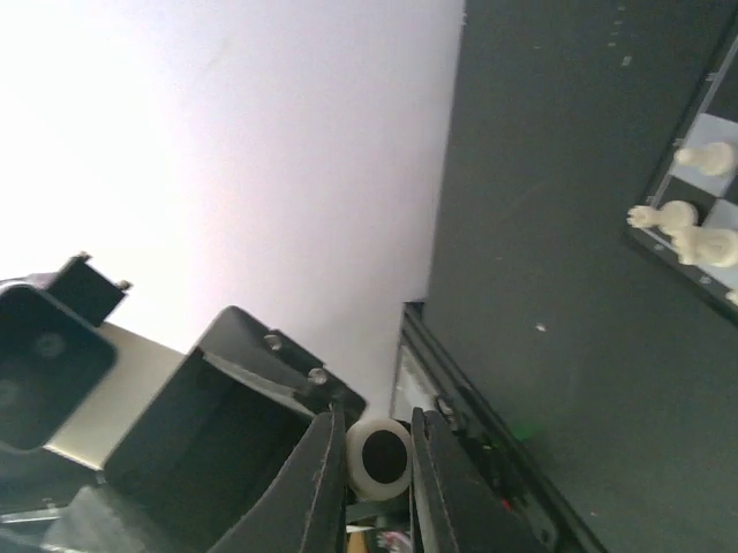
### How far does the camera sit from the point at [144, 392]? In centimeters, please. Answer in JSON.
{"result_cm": 18.9}

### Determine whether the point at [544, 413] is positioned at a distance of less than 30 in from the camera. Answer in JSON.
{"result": true}

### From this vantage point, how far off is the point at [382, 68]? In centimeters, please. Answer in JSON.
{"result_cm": 57.9}

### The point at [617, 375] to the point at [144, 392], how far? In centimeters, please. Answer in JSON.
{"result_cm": 27.5}

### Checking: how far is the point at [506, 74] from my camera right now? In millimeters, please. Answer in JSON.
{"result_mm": 421}

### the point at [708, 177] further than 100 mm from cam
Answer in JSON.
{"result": true}

